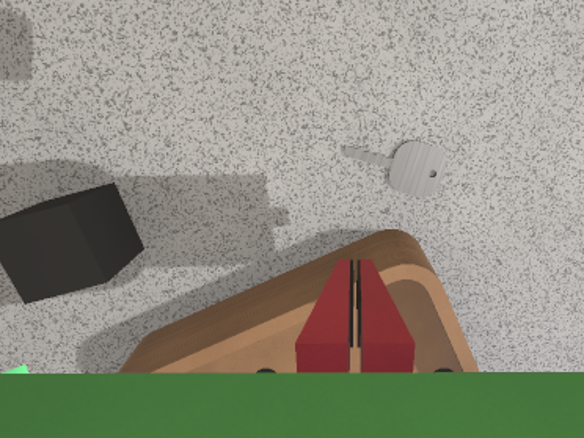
- pixel [220, 259]/the key located at [408, 167] farther from lens: Pixel [220, 259].
- depth reading for the cube located at [65, 242]: 18.8 cm.
- camera-to-pixel [504, 124] distance: 18.8 cm.
- lens-to-pixel [435, 239] distance: 21.2 cm.
- depth of pixel [476, 123]: 19.0 cm.
- distance from camera to pixel [154, 124]: 20.6 cm.
- pixel [521, 160] depth estimate: 19.3 cm.
- pixel [251, 187] depth value: 21.2 cm.
